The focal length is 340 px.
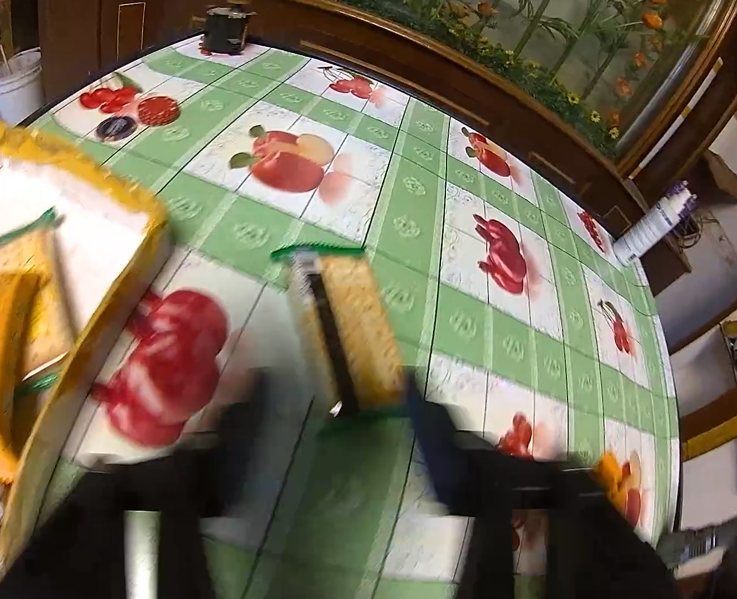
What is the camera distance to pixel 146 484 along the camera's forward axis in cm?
6.0

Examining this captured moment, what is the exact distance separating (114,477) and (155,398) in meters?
0.084

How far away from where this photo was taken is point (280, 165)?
245mm

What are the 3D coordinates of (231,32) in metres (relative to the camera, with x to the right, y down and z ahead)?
(-0.158, -0.325, 0.299)

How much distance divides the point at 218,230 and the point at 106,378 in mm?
111

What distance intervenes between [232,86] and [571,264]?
422 millimetres

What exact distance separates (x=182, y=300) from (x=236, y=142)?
0.148 m

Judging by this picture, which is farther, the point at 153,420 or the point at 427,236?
the point at 427,236

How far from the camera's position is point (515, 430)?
20.5 centimetres

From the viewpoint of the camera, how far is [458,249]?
0.902ft

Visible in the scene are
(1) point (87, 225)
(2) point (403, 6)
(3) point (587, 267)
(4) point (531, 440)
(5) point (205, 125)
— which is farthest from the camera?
(2) point (403, 6)

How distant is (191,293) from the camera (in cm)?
16.7

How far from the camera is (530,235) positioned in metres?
0.343

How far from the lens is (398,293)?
0.734 feet

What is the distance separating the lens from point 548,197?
0.421 metres

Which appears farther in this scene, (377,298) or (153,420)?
(377,298)

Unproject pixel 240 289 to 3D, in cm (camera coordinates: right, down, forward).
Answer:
(-7.0, -0.5, 18.1)

